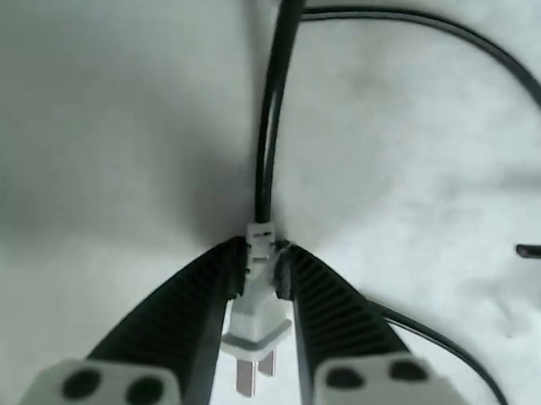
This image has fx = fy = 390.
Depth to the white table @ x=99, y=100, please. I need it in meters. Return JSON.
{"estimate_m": 0.105}

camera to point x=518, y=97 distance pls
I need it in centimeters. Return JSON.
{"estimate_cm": 12.5}

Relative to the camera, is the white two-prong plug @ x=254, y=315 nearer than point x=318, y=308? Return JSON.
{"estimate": false}

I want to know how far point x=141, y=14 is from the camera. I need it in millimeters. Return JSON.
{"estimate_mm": 99}

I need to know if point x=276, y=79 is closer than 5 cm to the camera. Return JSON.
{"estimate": false}

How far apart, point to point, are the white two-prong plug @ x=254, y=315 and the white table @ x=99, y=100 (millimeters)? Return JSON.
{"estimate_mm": 77}

